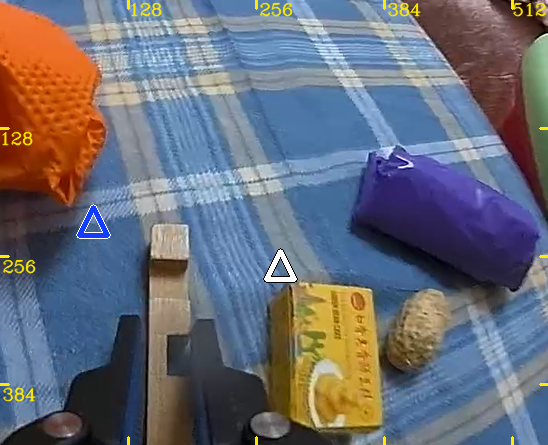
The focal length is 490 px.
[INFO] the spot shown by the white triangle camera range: 152 mm.
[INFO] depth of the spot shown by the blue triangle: 139 mm.
